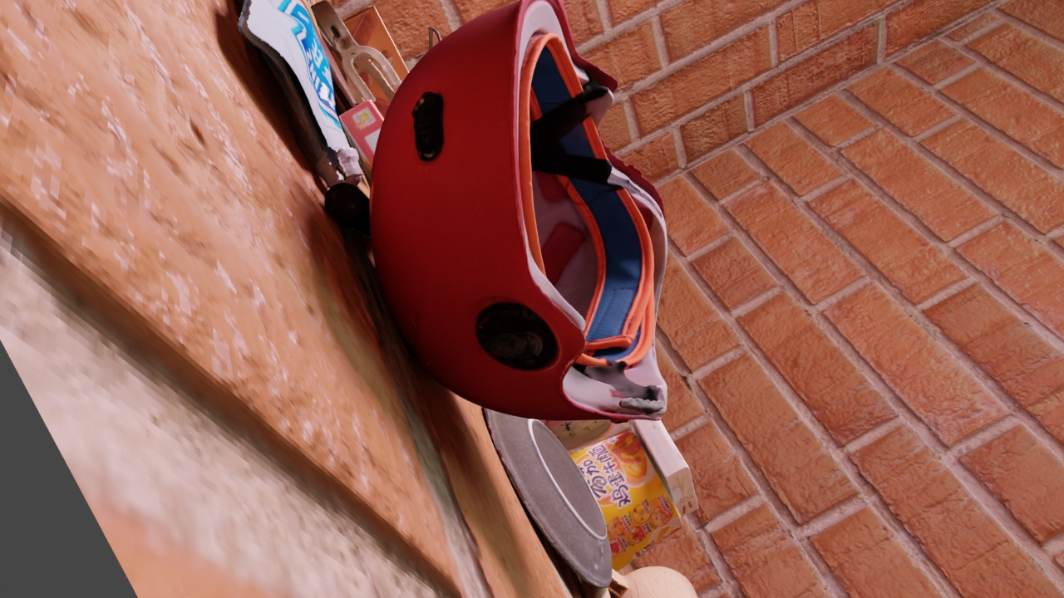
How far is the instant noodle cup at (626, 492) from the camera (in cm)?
77.4
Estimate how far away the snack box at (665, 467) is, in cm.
79.4
